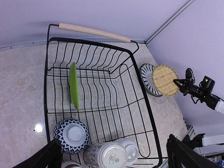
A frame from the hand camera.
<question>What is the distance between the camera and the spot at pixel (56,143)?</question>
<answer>about 0.087 m</answer>
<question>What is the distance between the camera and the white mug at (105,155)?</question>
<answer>about 0.259 m</answer>
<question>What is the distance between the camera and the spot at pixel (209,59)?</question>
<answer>about 0.587 m</answer>
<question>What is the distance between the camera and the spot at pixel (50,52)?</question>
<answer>about 0.457 m</answer>
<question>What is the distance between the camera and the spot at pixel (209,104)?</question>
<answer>about 0.478 m</answer>
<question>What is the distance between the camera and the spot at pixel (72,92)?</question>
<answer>about 0.328 m</answer>
